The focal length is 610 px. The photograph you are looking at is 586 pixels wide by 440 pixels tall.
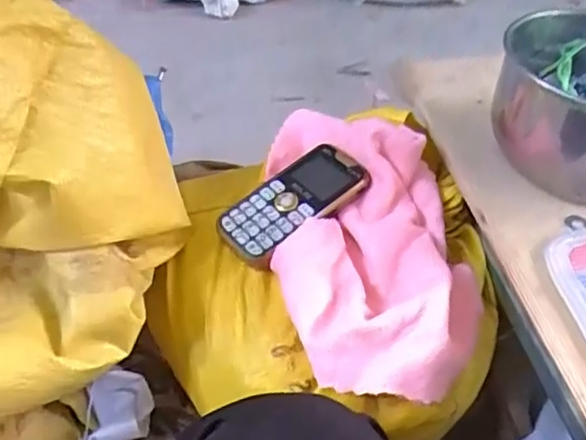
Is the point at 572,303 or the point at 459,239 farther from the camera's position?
the point at 459,239

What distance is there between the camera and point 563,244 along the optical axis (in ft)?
1.39

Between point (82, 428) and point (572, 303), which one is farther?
point (82, 428)

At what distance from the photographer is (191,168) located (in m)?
0.64

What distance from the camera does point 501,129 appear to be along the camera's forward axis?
0.50m

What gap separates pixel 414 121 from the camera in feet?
1.86

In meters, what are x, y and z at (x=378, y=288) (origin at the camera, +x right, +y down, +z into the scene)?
(0.066, 0.053, 0.474)

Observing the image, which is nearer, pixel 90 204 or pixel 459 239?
pixel 90 204

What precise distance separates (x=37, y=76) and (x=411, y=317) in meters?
0.29

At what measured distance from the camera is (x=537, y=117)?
46.5cm

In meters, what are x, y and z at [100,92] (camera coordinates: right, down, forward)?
(-0.132, -0.088, 0.421)

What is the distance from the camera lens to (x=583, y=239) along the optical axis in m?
0.43

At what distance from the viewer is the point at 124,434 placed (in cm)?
47.9

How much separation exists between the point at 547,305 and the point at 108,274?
11.56 inches

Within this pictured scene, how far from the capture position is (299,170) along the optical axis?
0.52 meters

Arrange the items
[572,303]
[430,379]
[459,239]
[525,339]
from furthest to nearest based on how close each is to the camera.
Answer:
[459,239] > [525,339] > [430,379] > [572,303]

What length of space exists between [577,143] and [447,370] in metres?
0.19

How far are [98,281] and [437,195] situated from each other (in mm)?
284

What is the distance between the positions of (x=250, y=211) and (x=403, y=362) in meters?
0.17

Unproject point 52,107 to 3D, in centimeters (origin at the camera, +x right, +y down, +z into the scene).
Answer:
(-15.6, -7.3, 39.8)

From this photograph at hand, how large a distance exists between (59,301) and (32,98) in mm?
141

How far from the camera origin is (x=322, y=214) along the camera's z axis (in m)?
0.49

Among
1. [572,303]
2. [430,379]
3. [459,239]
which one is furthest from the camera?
[459,239]
